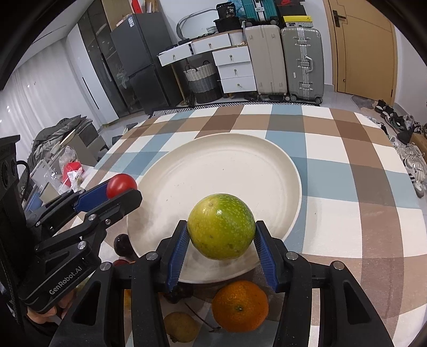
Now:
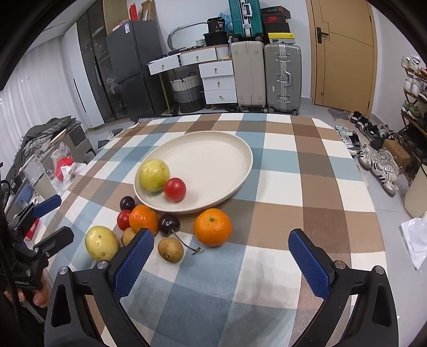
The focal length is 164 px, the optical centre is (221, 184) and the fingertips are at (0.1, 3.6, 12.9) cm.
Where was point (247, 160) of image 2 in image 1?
[291, 183]
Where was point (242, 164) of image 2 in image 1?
[282, 186]
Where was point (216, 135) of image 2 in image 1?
[240, 139]
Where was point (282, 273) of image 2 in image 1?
out of view
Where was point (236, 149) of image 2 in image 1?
[270, 161]
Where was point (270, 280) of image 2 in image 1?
out of view
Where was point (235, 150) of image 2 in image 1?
[269, 162]
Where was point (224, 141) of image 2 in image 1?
[251, 149]
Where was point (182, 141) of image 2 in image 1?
[195, 147]
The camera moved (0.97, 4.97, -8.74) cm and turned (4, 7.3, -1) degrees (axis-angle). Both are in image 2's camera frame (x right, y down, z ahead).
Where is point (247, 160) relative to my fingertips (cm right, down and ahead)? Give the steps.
Same point in image 1: (291, 183)
Lens distortion: small
With the camera's turn undone = (291, 183) rotated by (-4, -7.3, 1) degrees = (267, 195)
Shift in y = 195 - 160 = 35 px
Pixels from centre = 195 - 184 = 11 px
Depth = (focal length × move down - pixels from centre × move ahead) / shift = (164 × 4.97 - 11 × (-8.74)) / 35 = (815.08 - (-96.14)) / 35 = 911.22 / 35 = 26.0 cm
Right of the camera ≈ 4.3 cm
Down from the camera ≈ -3.9 cm
Offset = (right, down, depth) - fingertips = (4.3, -3.9, 26.0) - (0.1, 3.6, 12.9) = (4.2, -7.5, 13.1) cm
Is that point where the fingertips would close? no
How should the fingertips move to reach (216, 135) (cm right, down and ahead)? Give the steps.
Same point in image 1: (240, 139)
Lens distortion: small
With the camera's turn undone = (240, 139) rotated by (-4, -7.3, 1) degrees = (220, 152)
Shift in y = 152 - 135 = 17 px
Pixels from centre = 152 - 184 = -32 px
Depth = (focal length × move down - pixels from centre × move ahead) / shift = (164 × 4.97 - (-32) × (-8.74)) / 17 = (815.08 - 279.68) / 17 = 535.4 / 17 = 31.5 cm
Right of the camera ≈ -1.0 cm
Down from the camera ≈ -9.7 cm
Offset = (right, down, depth) - fingertips = (-1.0, -9.7, 31.5) - (0.1, 3.6, 12.9) = (-1.1, -13.3, 18.6) cm
Is that point where the fingertips would close? no
